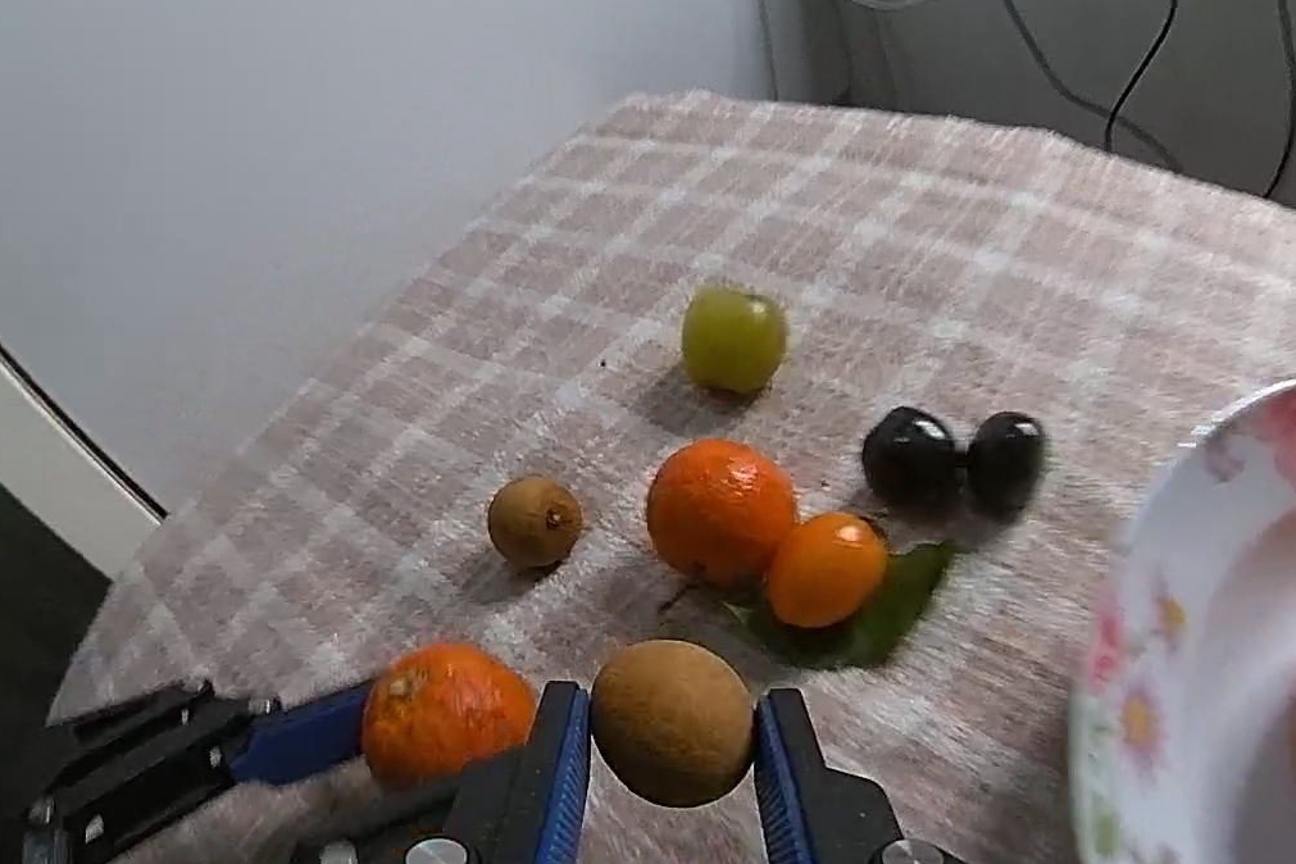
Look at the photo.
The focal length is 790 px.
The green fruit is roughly 3.2 cm across.
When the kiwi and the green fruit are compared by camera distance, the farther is the green fruit.
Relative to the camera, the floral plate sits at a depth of 12.7 cm.
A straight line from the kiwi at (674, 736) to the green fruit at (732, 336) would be 14.5 cm long.
